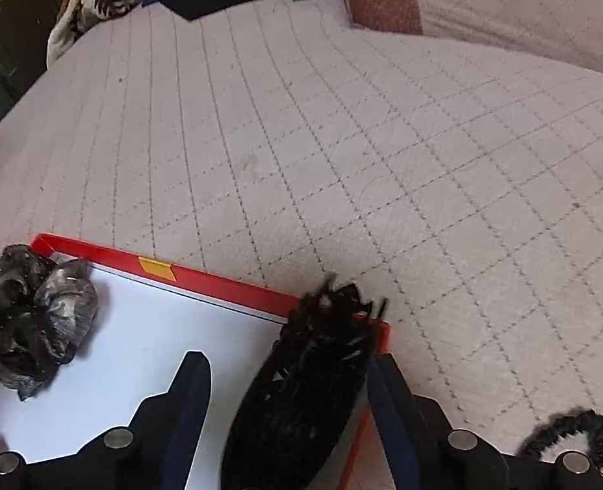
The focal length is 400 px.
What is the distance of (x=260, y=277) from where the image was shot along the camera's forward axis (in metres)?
0.231

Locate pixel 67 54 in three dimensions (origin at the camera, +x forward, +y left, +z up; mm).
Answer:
(569, 414, 347)

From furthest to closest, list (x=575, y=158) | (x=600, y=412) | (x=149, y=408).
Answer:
(x=575, y=158) → (x=600, y=412) → (x=149, y=408)

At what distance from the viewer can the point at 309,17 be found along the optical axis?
1.380 ft

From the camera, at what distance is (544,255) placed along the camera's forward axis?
0.652 ft

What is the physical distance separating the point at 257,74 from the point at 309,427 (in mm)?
329

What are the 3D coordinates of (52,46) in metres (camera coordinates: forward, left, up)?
(0.603, 0.484, 0.397)

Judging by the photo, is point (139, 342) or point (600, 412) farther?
point (139, 342)

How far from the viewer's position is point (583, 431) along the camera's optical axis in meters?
0.142

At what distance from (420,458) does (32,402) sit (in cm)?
24.1

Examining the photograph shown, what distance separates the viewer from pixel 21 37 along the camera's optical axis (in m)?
0.746

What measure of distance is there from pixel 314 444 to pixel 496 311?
4.54 inches

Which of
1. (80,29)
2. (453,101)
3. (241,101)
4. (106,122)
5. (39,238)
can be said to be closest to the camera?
(39,238)

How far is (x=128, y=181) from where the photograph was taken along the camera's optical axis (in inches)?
12.25

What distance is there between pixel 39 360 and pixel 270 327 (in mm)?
138

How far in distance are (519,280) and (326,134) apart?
6.79 inches

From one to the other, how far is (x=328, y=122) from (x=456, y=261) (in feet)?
0.497

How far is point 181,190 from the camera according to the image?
0.951ft

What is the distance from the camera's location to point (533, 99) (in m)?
0.274

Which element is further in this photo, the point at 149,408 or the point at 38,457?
the point at 38,457

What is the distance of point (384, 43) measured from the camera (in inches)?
14.27

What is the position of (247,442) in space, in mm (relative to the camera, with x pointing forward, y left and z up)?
(141, 20, -77)

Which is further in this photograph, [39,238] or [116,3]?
[116,3]
